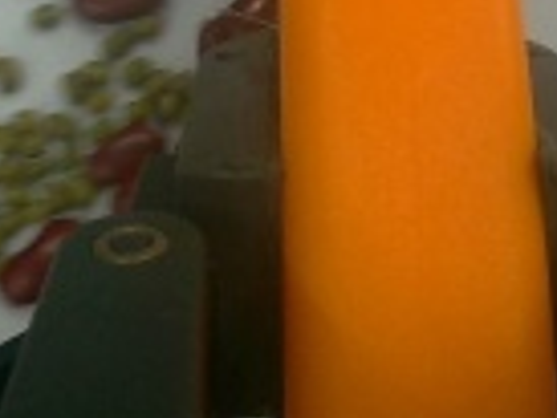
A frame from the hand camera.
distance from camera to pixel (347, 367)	0.062 m
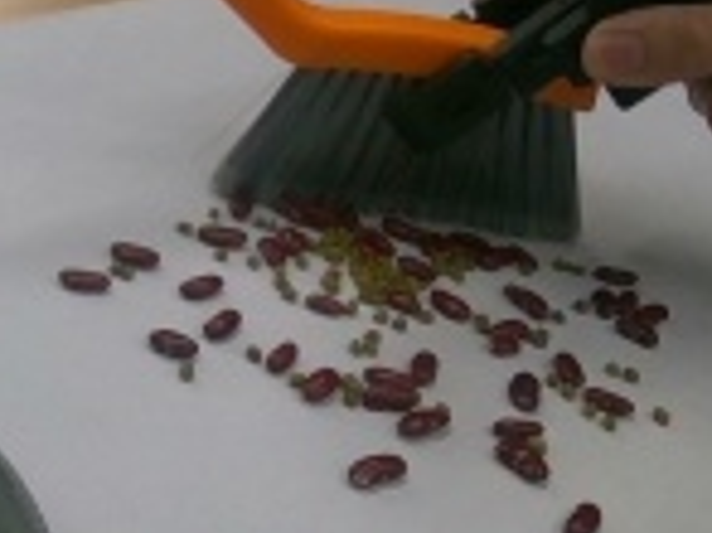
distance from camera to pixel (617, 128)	0.554 m
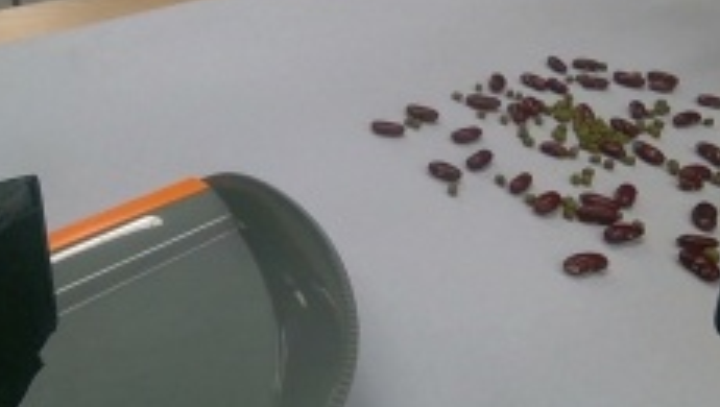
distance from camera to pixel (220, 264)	0.243 m
